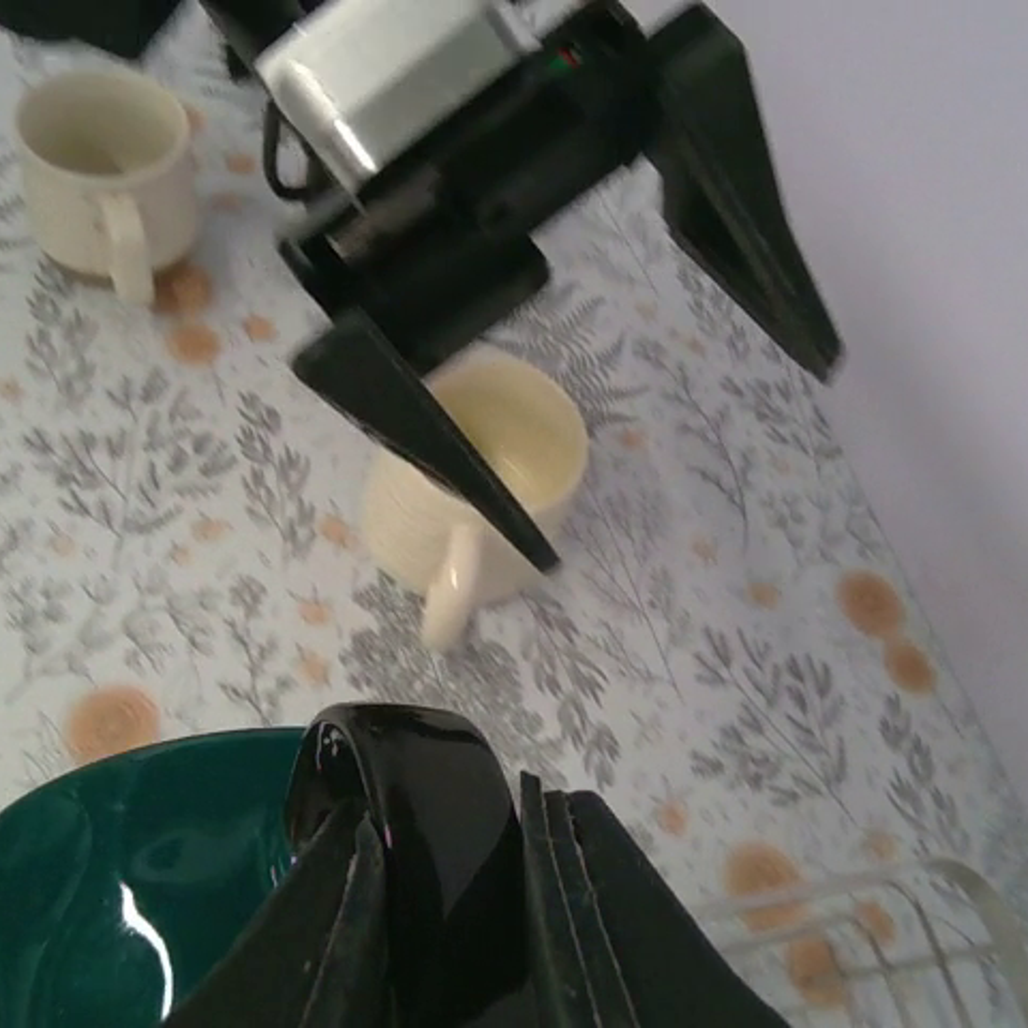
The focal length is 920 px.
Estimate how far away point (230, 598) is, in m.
0.442
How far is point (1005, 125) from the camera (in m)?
0.436
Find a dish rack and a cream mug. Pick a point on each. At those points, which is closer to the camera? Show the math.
Dish rack: pixel (883, 947), depth ~ 42.3 cm
Cream mug: pixel (101, 118), depth ~ 49.7 cm
Compare the depths: 42.3 < 49.7
Closer: dish rack
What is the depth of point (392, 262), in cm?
23.6
